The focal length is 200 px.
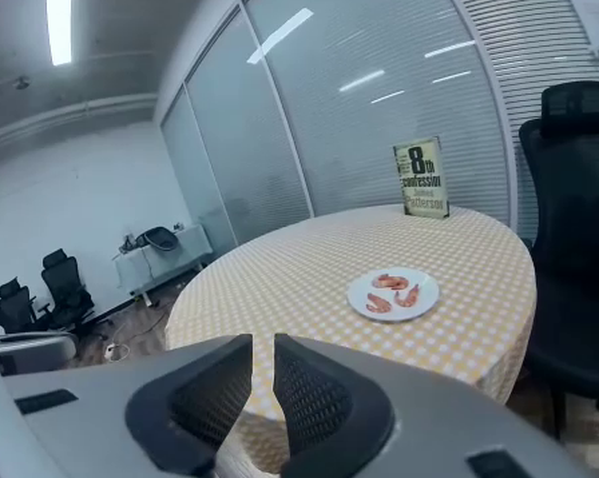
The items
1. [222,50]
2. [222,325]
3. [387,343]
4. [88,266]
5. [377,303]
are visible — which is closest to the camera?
[387,343]

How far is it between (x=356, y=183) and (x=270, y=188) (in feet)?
2.208

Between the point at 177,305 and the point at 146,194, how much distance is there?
2.659 m

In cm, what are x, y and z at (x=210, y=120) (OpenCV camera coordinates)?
(-80.4, -113.0, 161.0)

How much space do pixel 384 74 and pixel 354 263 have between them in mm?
919

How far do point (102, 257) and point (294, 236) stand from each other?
2.741 metres

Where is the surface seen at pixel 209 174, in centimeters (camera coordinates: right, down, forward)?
(-95.2, -70.5, 195.7)

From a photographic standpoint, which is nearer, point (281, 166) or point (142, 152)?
point (281, 166)

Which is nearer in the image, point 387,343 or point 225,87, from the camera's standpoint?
point 387,343

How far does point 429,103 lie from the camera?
738mm

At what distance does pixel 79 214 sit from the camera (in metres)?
1.656

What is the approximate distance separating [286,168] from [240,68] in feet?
2.858

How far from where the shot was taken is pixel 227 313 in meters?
0.411

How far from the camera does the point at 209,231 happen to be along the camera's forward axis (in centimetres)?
246.8

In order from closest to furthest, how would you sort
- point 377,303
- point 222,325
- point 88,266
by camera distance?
point 377,303 < point 222,325 < point 88,266

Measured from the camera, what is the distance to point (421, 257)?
0.431 m

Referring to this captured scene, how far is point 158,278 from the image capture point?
2.130 m

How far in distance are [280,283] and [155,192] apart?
9.332 ft

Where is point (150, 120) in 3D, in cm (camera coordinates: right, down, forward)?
(-219.0, -183.1, 226.2)

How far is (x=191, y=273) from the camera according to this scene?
277.1cm

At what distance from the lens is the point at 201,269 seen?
2.772 metres

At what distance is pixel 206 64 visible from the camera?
1.338 metres

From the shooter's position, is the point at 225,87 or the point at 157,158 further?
the point at 157,158
